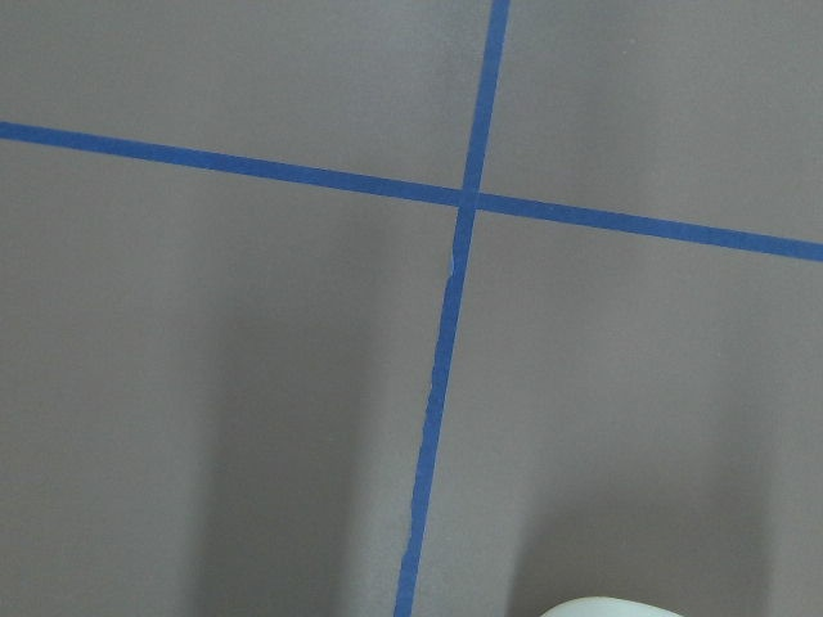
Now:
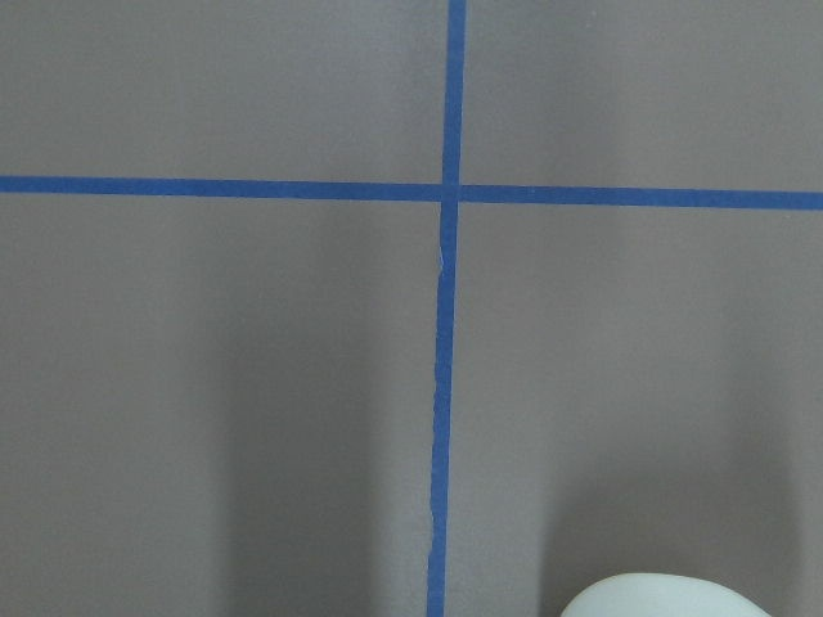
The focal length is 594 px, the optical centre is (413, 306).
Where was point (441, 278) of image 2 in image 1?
[450, 282]
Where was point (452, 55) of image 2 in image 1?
[487, 64]
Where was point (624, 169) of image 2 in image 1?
[642, 198]
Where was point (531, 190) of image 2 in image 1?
[549, 207]
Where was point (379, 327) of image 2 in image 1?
[382, 323]
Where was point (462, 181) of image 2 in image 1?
[482, 190]
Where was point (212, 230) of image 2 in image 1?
[227, 206]
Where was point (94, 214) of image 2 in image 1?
[110, 174]
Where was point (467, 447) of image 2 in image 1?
[454, 453]
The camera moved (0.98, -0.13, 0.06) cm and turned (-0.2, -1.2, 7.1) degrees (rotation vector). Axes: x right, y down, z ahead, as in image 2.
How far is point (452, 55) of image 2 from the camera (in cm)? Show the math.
Match in image 1: (487, 64)
Lens distortion: small
Without the rotation = (487, 64) rotated by (0.2, 1.2, -7.1) degrees = (469, 53)
Disparity in x = 469 − 452 = 17 px
Pixels from centre = 469 − 413 = 56 px
Depth = (focal length × move right − pixels from centre × move ahead) / disparity = (594 × 0.98 − 56 × 0.06) / 17 = (582.12 − 3.36) / 17 = 578.76 / 17 = 34.0 cm
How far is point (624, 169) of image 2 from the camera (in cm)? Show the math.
Match in image 1: (642, 198)
Lens distortion: small
Without the rotation = (642, 198) rotated by (0.2, 1.2, -7.1) degrees = (641, 166)
Disparity in x = 641 − 624 = 17 px
Pixels from centre = 641 − 413 = 228 px
Depth = (focal length × move right − pixels from centre × move ahead) / disparity = (594 × 0.98 − 228 × 0.06) / 17 = (582.12 − 13.68) / 17 = 568.44 / 17 = 33.4 cm
